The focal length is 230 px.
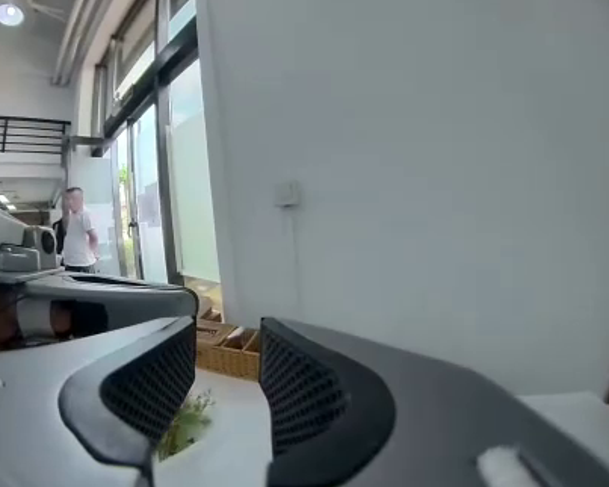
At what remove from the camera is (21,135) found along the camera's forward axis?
182.5 cm

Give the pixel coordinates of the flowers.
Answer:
(191, 421)

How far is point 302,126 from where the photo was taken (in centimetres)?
70.1

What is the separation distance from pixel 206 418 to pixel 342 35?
110.1cm

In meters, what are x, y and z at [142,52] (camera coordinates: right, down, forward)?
(-1.725, -2.216, 1.623)

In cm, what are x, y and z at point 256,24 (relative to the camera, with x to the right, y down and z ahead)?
(-13.2, -87.6, 67.1)

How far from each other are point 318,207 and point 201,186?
1.041m

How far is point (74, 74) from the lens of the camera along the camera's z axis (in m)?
2.146

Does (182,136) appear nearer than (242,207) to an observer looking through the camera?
No

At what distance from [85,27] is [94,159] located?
2243mm

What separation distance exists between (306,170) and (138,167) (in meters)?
2.104

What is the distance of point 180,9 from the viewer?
4.021 ft

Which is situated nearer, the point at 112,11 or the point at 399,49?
the point at 399,49

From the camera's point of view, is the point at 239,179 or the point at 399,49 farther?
the point at 239,179

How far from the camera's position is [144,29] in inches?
61.26

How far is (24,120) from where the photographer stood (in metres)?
1.789

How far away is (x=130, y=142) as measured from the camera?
5.899 ft

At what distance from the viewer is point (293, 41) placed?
0.637 metres
